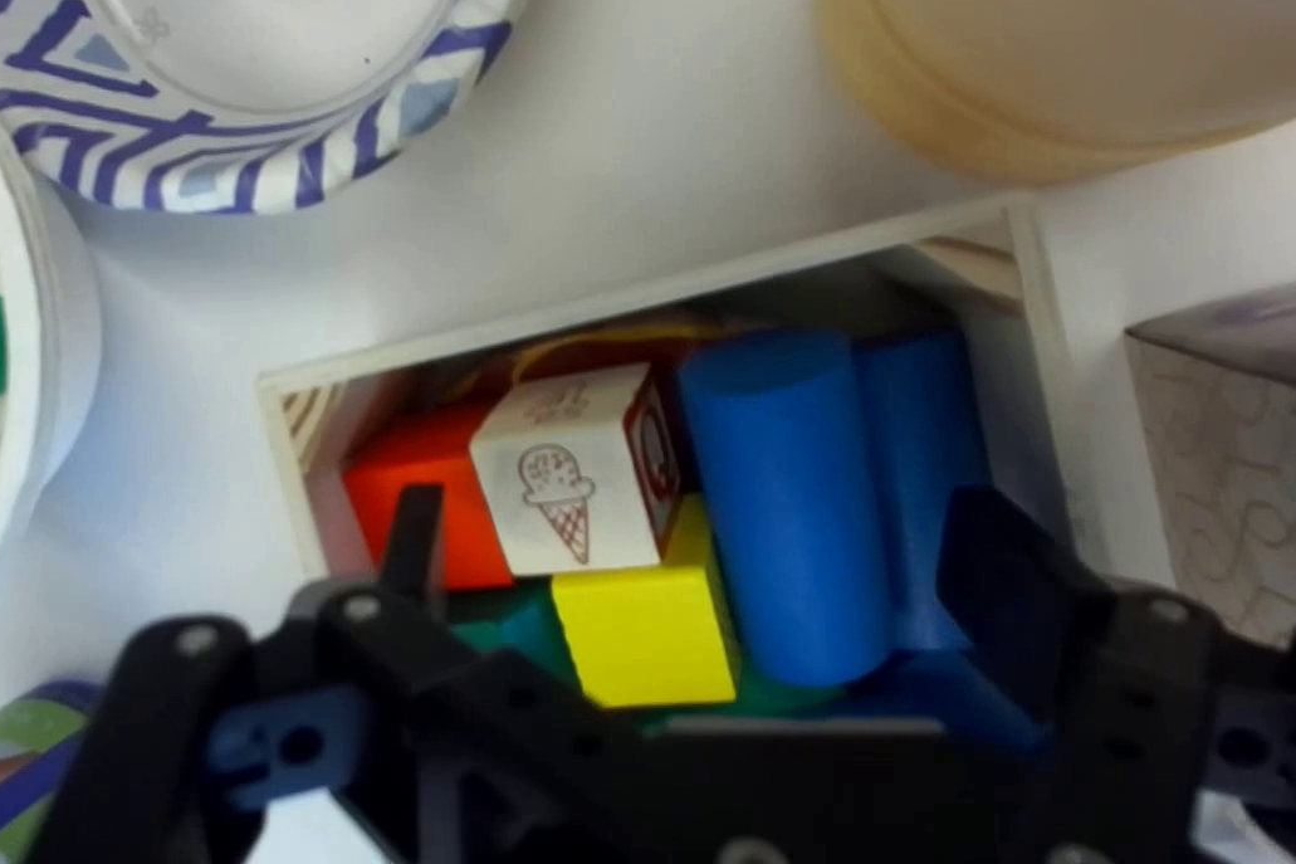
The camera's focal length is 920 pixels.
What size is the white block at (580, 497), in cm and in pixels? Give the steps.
Actual size ≈ 3.9 cm
Edges: (561, 377), (592, 569)
Size in pixels = √((592 − 561)² + (569 − 377)²) = 194 px
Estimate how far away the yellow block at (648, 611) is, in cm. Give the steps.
Actual size ≈ 3.1 cm
Edges: (564, 631), (722, 595)
Size in pixels = √((722 − 564)² + (631 − 595)²) = 162 px
Depth = focal length × actual size ÷ size in pixels = 920 × 3.1 ÷ 162 = 17.6 cm
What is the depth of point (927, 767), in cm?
9.1
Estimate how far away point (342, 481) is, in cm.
18.1
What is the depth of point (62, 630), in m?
0.25
